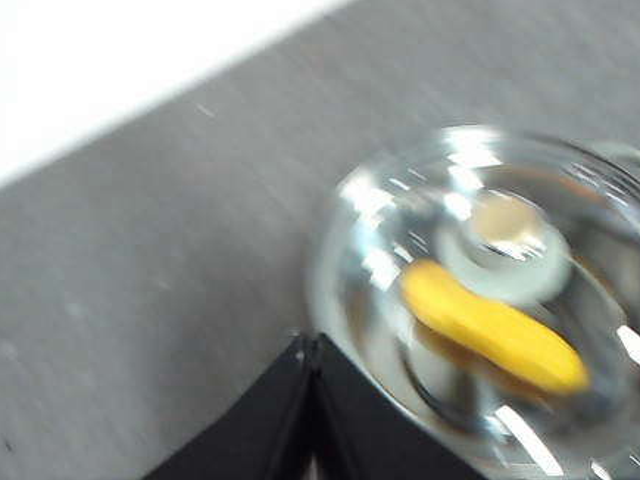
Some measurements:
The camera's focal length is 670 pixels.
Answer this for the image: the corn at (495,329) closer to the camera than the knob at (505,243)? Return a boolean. false
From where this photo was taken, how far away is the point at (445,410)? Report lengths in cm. About 48.5 cm.
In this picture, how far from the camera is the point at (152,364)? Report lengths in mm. Its depth is about 573 mm.
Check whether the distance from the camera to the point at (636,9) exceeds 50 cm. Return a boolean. true
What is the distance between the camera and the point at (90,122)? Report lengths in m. Its depth is about 0.739 m.
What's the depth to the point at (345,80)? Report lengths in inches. Looks like 29.1 in.
